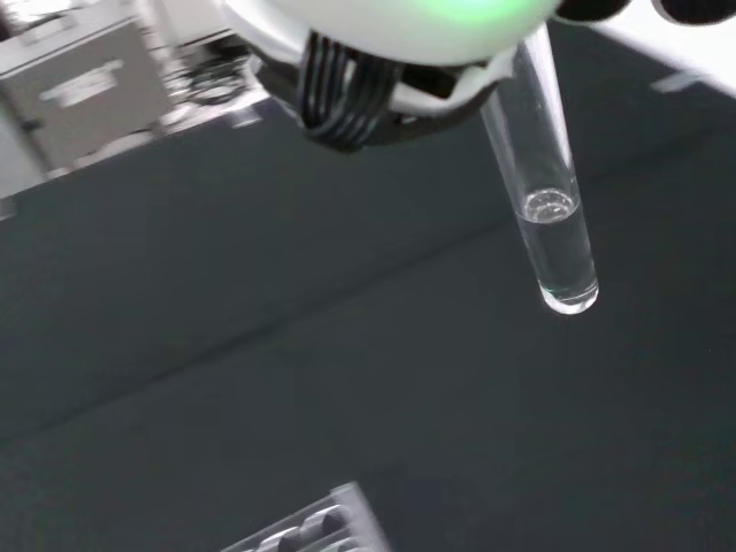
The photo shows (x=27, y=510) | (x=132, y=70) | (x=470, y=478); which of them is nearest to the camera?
(x=470, y=478)

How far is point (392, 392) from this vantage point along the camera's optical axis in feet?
1.570

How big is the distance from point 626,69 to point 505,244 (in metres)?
0.287

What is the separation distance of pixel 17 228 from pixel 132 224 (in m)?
0.120

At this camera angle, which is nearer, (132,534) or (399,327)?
(132,534)

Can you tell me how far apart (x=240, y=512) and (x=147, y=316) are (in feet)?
0.664

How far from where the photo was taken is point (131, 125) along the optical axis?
6.516 feet

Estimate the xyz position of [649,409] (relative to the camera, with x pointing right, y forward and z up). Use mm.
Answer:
(173, 441, -83)

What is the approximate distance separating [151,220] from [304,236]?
0.157 metres

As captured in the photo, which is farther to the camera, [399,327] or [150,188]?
[150,188]

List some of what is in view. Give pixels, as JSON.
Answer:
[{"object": "test tube", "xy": [546, 219]}]

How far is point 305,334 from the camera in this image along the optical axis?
0.529m

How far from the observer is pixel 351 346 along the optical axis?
1.684ft

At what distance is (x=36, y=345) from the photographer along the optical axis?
56.5 cm

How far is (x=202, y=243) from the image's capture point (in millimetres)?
625

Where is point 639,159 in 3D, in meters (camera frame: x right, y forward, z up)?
(0.234, 0.617, 0.103)

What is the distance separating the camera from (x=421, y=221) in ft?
1.974

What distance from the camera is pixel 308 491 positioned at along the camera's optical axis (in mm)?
435
